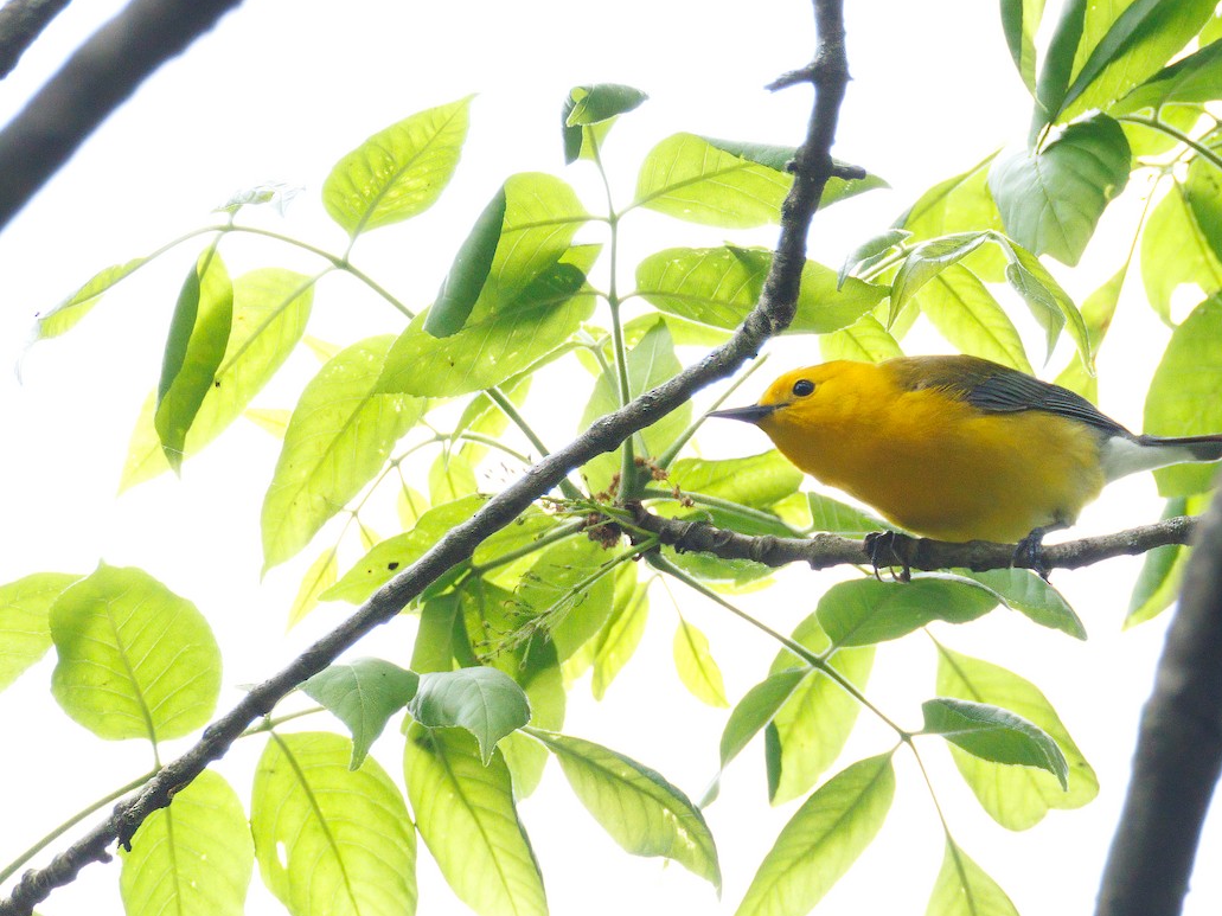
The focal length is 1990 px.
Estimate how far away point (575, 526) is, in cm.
51.8
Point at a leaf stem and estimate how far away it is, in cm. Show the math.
Pixel: (616, 331)
Endpoints: (590, 129), (631, 499)
Size in the image = sqrt((631 - 590)^2 + (499 - 129)^2) = 372 px
Physical size: about 9.6 cm
Distance from the camera = focal length * physical size / size in the image = 1990 * 9.6 / 372 = 51.4 cm
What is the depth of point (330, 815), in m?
0.494
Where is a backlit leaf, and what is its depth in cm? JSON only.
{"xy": [337, 852], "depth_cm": 49.4}
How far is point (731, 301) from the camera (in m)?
0.505
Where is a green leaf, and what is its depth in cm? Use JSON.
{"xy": [190, 895], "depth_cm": 48.6}
